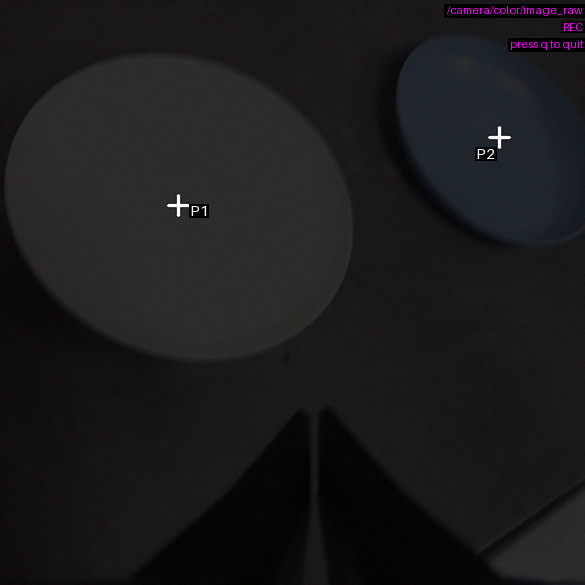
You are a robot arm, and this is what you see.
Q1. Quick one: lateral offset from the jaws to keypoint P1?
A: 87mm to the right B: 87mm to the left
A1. B: 87mm to the left

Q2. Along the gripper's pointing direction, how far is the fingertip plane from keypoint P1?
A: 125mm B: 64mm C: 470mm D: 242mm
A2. D: 242mm

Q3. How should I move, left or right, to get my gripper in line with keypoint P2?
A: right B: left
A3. A: right

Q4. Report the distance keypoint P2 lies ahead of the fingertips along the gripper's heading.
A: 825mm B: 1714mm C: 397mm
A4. C: 397mm

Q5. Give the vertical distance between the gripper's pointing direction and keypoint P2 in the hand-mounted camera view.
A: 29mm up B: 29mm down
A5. A: 29mm up

